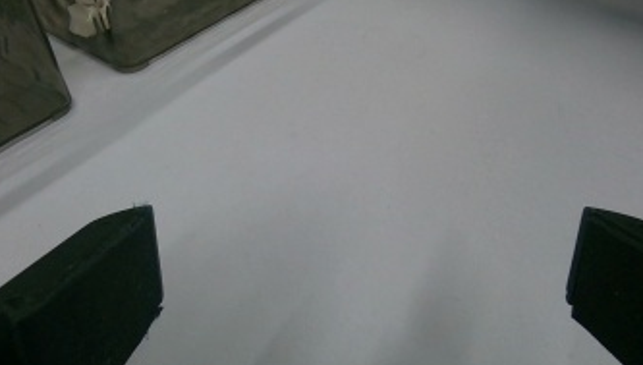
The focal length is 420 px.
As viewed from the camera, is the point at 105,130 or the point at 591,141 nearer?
the point at 105,130

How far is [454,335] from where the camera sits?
0.466ft

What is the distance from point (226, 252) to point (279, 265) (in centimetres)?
2.0

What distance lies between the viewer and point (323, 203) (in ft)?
0.574

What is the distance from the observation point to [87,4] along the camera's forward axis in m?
0.196

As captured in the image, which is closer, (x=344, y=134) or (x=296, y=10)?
(x=344, y=134)

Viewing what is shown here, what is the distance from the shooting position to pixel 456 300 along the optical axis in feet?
0.496

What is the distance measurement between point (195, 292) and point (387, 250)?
0.237 ft

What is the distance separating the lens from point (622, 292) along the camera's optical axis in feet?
0.235

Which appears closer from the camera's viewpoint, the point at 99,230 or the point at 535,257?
the point at 99,230

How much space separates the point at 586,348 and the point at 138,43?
23.6 centimetres

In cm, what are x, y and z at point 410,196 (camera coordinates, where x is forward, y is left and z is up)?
(18.3, -3.9, -0.6)

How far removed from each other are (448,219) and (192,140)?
0.119m

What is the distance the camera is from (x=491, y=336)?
143 mm

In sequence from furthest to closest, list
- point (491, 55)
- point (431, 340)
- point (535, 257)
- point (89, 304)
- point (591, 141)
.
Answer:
point (491, 55), point (591, 141), point (535, 257), point (431, 340), point (89, 304)

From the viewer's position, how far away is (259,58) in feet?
0.787

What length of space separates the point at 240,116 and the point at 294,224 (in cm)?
6.9

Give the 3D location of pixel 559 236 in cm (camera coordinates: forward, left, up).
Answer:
(17.6, -10.1, -2.3)

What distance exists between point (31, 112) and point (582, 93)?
0.952 feet

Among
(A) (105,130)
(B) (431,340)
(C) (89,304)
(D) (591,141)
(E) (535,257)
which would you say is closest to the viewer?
(C) (89,304)

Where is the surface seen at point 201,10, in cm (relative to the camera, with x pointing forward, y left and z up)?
(24.0, 6.8, 9.7)

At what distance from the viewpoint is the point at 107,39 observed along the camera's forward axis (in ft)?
0.680

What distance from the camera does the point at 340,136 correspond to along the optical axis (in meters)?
0.203
